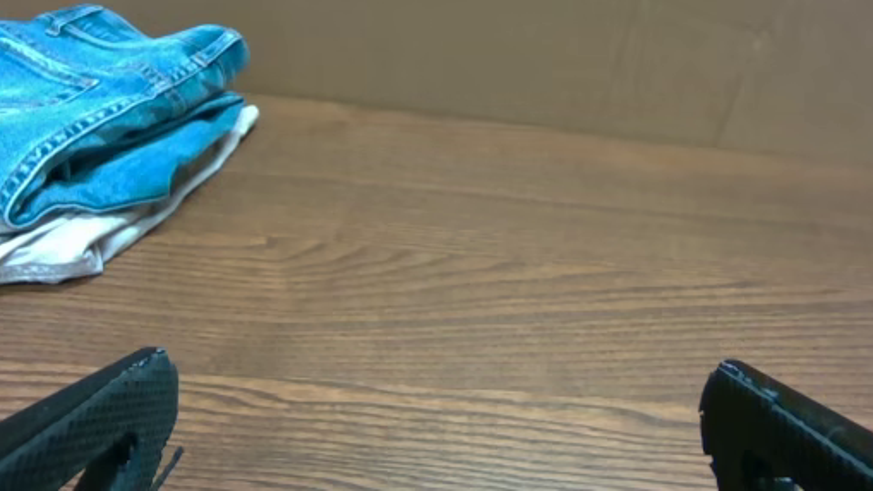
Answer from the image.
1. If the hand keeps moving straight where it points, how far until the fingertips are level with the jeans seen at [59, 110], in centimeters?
26.4
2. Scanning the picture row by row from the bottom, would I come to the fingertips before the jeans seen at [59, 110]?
yes
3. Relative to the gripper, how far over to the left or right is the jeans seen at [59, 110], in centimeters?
24.5 left
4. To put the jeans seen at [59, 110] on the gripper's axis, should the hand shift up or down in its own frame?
down
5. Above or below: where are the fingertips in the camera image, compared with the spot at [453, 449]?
above
